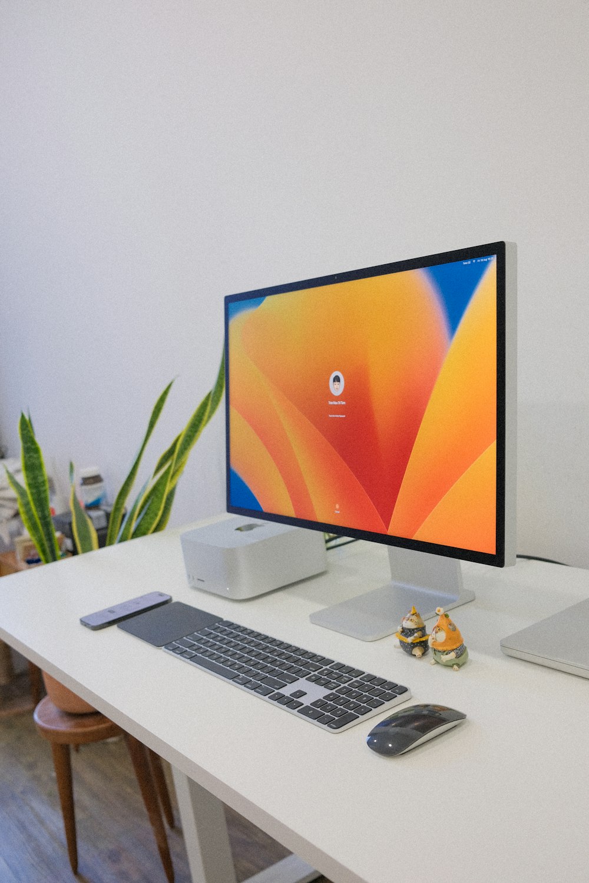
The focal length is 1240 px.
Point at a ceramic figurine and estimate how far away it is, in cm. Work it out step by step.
Pixel: (447, 643)
Opposite edges: (437, 607), (455, 670)
Size in the image = sqrt((455 - 437)^2 + (670 - 607)^2) = 66 px
Actual size ≈ 7.4 cm
Distance = focal length * actual size / size in the image = 1240 * 7.4 / 66 = 139.0 cm
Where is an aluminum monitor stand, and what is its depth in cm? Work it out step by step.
Pixel: (399, 597)
Opposite edges: (323, 627), (461, 570)
Size in the image = sqrt((461 - 323)^2 + (627 - 570)^2) = 149 px
Actual size ≈ 19.3 cm
Distance = focal length * actual size / size in the image = 1240 * 19.3 / 149 = 160.6 cm
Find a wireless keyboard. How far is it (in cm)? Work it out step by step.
Pixel: (289, 676)
Opposite edges: (167, 644), (398, 704)
Size in the image = sqrt((398 - 167)^2 + (704 - 644)^2) = 239 px
Actual size ≈ 27.3 cm
Distance = focal length * actual size / size in the image = 1240 * 27.3 / 239 = 141.6 cm
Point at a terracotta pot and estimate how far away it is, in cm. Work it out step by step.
Pixel: (65, 697)
Opposite edges: (43, 680), (89, 713)
Size in the image = sqrt((89 - 43)^2 + (713 - 680)^2) = 57 px
Actual size ≈ 9.1 cm
Distance = focal length * actual size / size in the image = 1240 * 9.1 / 57 = 198.0 cm
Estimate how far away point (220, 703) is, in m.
1.39
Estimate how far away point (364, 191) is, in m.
2.00
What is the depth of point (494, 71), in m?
1.73
